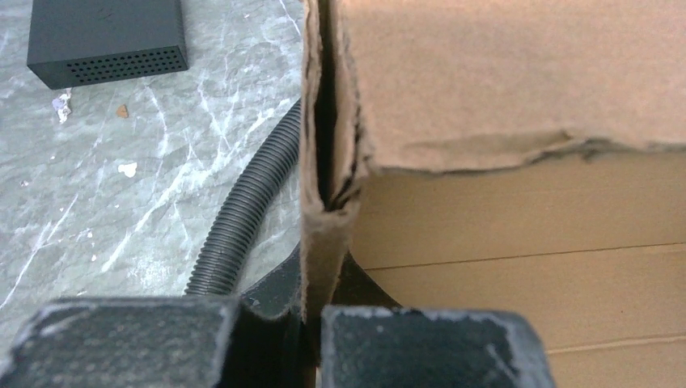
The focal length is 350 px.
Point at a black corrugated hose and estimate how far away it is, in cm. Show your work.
Location: (230, 240)
Edge pixels: (230, 191), (267, 209)
Apparent size = √((267 − 230)² + (209 − 191)²) = 41 px
Real size ≈ 2.4 cm
Distance = focal length × real size / apparent size = 350 × 2.4 / 41 = 20.5 cm
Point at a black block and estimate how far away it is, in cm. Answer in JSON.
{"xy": [101, 40], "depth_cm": 24.9}
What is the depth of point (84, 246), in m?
0.21
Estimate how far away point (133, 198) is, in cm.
22.7
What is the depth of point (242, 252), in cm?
20.4
